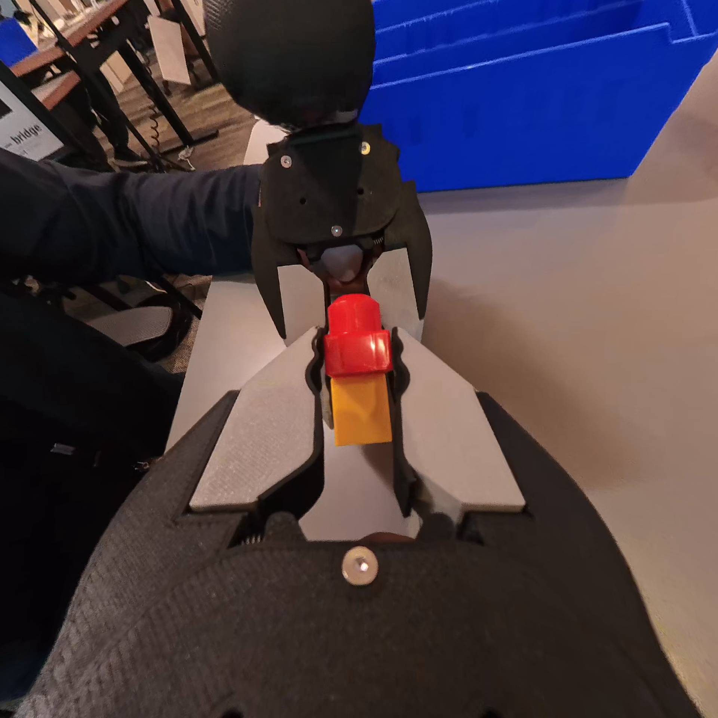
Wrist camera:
Of the two, pixel (632, 506) and pixel (415, 425), the farther is pixel (632, 506).
Looking through the camera, pixel (459, 119) is about 24.6 cm away.
Seen from the camera, pixel (338, 10) lies at a depth of 7.3 cm.
The front-to-back separation from pixel (64, 706) back to pixel (239, 303) is 28.0 cm.
By my estimate, pixel (396, 593) is 4.6 cm from the camera.
